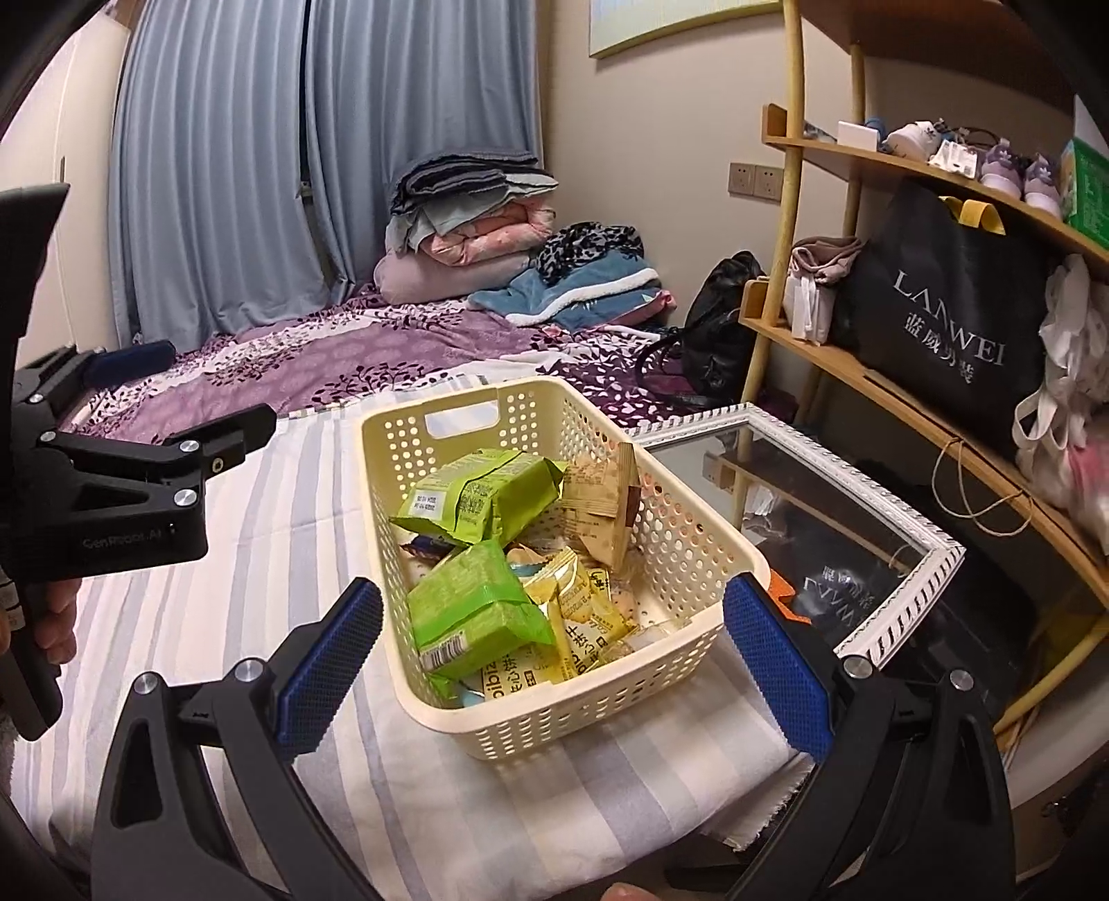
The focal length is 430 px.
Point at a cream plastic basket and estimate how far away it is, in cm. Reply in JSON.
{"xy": [691, 552], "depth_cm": 25.9}
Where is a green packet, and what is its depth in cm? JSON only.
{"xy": [483, 495], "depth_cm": 27.8}
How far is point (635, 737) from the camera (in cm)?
21.4
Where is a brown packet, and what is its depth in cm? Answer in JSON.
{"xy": [598, 504], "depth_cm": 27.8}
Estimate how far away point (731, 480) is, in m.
0.474
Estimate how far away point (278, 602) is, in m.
0.288
